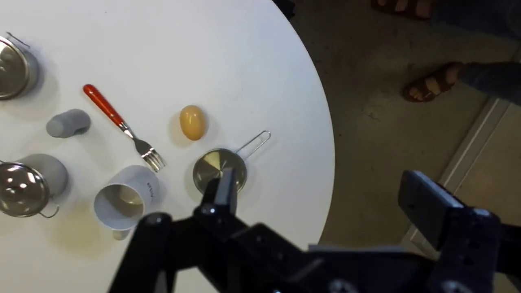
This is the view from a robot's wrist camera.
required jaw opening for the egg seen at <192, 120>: 1.8in
